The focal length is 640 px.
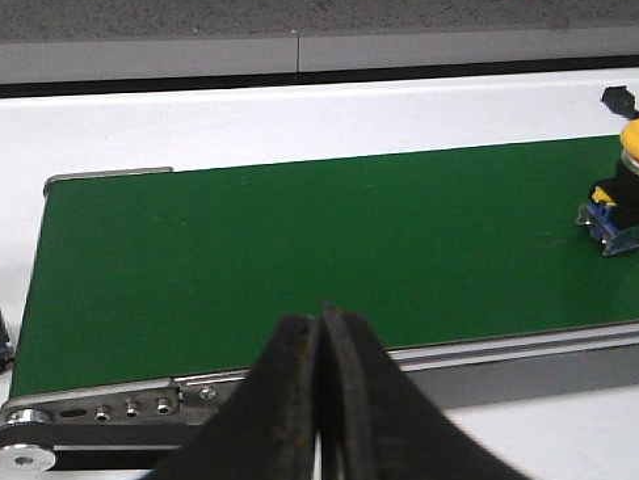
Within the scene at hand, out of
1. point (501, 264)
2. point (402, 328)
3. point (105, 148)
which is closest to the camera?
point (402, 328)

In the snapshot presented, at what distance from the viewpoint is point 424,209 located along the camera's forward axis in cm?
40.0

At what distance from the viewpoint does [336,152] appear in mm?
537

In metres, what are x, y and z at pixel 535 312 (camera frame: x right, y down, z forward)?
(0.117, 0.039, 0.351)

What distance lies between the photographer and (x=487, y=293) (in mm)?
359

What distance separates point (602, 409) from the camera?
39.2cm

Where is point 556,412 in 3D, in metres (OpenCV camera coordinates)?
(0.141, 0.102, 0.390)

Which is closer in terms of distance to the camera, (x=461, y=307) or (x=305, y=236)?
(x=461, y=307)

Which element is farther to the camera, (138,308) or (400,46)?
(400,46)

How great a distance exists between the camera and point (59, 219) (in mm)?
383

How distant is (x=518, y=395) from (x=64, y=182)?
1.005 feet

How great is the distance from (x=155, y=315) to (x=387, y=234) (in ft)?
0.46

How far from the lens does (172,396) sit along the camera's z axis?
1.040 ft

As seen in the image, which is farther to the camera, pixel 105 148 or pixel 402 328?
pixel 105 148

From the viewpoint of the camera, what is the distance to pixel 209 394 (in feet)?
1.06

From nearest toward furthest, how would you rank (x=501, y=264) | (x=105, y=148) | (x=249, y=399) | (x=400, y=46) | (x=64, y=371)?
(x=249, y=399), (x=64, y=371), (x=501, y=264), (x=105, y=148), (x=400, y=46)

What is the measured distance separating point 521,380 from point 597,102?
0.33 metres

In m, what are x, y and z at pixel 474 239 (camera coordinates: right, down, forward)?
(0.092, -0.001, 0.385)

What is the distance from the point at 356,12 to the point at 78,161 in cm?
26.3

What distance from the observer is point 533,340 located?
1.132 feet

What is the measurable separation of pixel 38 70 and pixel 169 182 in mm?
241

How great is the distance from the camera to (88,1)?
0.51 meters

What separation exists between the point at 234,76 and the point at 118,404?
361 millimetres
